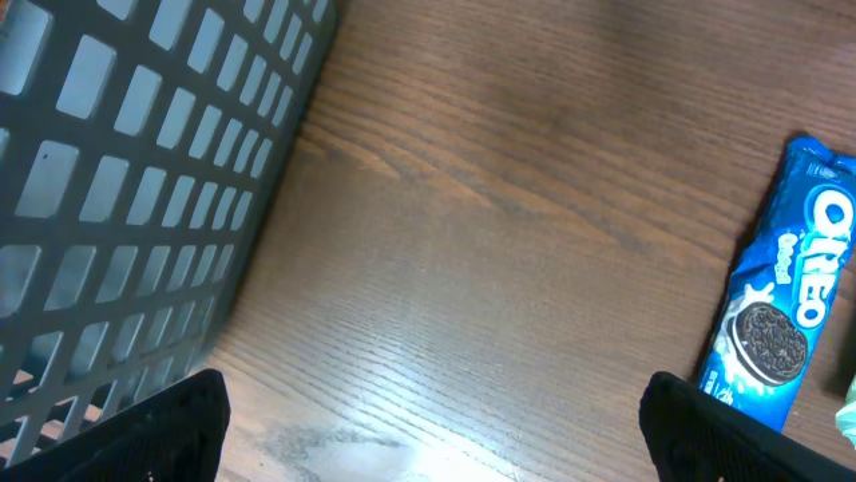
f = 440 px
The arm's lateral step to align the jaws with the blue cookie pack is 21 centimetres to the right.
